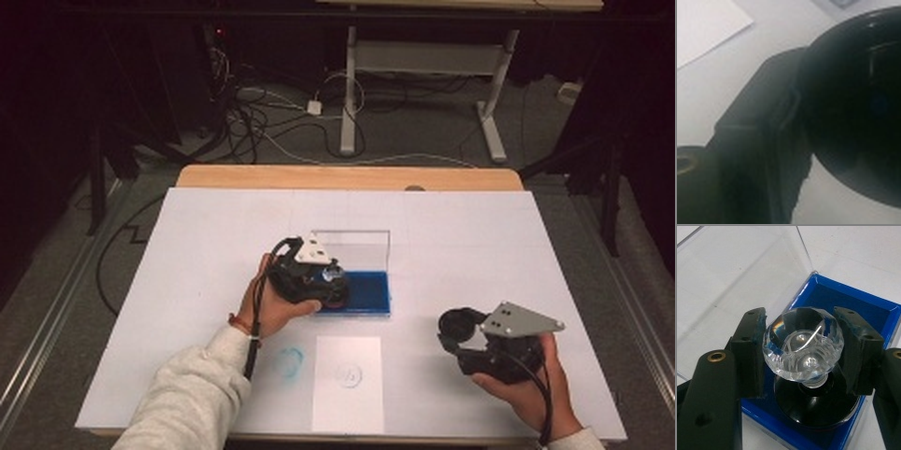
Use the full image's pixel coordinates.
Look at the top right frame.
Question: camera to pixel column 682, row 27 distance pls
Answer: About 0.211 meters.

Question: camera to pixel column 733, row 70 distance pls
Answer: About 0.197 meters.

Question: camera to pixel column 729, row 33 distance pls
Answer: About 0.208 meters.

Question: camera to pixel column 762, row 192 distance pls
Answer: About 0.070 meters.

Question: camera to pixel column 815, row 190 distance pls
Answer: About 0.166 meters.

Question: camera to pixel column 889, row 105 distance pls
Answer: About 0.083 meters.

